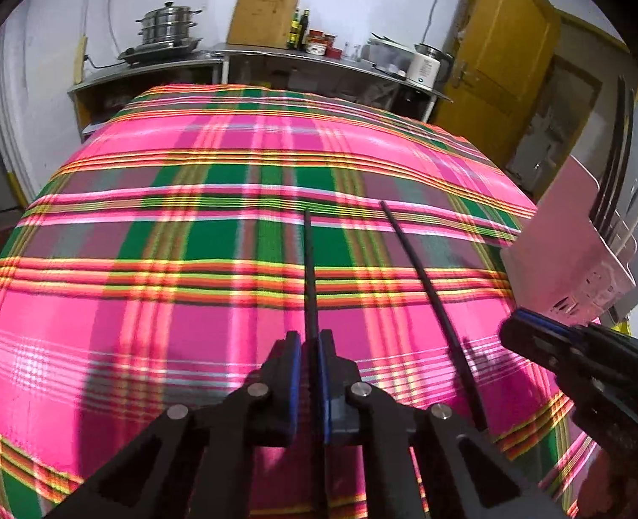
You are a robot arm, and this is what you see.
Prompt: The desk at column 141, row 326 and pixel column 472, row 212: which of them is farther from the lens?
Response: Pixel column 472, row 212.

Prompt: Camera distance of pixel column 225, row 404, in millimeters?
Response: 68 mm.

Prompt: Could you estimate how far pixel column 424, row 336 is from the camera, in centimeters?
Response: 14.9 cm.

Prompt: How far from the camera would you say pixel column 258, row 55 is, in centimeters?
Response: 78.9 cm.

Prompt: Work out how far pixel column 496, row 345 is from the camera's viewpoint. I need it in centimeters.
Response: 15.5 cm.

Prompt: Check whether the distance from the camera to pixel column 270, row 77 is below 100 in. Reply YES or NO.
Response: YES.

